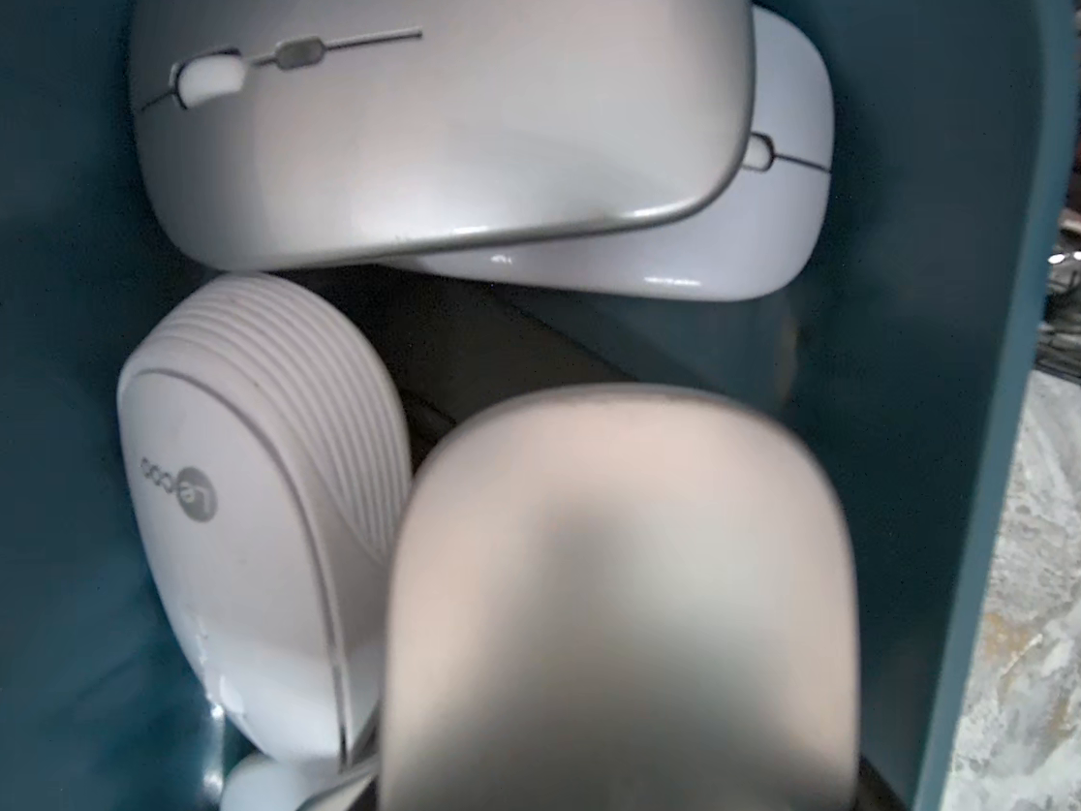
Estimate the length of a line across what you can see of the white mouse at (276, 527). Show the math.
Physical span ≈ 8.4 cm
Edges: (239, 275), (311, 762)
Span in the image = √((311 − 239)² + (762 − 275)²) = 492 px
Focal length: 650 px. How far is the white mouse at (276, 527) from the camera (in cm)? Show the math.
Depth = focal length × physical span / span in the image = 650 × 8.4 / 492 = 11.1 cm
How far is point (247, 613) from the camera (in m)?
0.11
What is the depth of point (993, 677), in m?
0.18
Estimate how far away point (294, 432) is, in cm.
10.6
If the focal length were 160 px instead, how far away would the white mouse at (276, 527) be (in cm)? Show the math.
Depth = focal length × physical span / span in the image = 160 × 8.4 / 492 = 2.7 cm
